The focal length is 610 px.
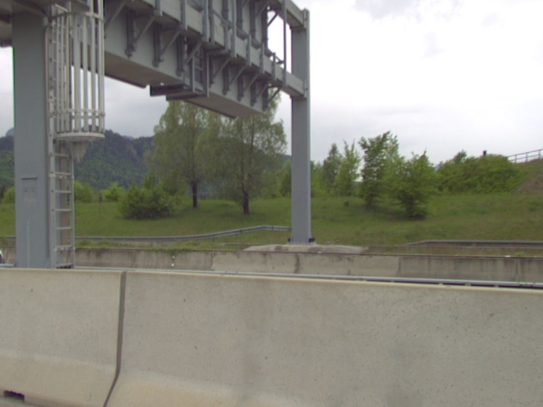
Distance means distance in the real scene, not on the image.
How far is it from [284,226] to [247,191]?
5.34 meters

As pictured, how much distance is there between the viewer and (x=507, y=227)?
4368 centimetres

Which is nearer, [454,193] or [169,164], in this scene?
[169,164]

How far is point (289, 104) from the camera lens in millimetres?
23449

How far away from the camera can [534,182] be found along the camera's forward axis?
6022 centimetres

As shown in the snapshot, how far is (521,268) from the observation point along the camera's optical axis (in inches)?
796

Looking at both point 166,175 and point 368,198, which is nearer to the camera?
point 368,198

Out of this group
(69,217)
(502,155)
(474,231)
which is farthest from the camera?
(502,155)

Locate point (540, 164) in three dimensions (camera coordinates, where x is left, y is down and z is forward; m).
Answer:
(-26.16, -3.66, 64.86)

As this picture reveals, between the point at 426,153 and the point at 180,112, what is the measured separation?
21.7m

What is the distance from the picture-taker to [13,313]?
5.50 m

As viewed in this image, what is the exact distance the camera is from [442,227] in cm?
4365

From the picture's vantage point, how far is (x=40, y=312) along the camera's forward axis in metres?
5.31

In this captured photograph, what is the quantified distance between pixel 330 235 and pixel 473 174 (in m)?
25.7

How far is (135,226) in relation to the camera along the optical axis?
2043 inches

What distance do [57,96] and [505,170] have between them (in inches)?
2280

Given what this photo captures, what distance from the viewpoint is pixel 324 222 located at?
5053 centimetres

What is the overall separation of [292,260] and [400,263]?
3.74 meters

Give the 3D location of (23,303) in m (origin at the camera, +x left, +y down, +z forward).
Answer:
(2.32, 0.91, 5.45)

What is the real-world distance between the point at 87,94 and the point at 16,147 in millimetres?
1455

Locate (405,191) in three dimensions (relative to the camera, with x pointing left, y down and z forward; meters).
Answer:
(-10.44, -0.89, 50.52)

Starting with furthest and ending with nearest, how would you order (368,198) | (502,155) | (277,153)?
1. (502,155)
2. (368,198)
3. (277,153)

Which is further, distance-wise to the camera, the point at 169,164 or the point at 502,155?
the point at 502,155
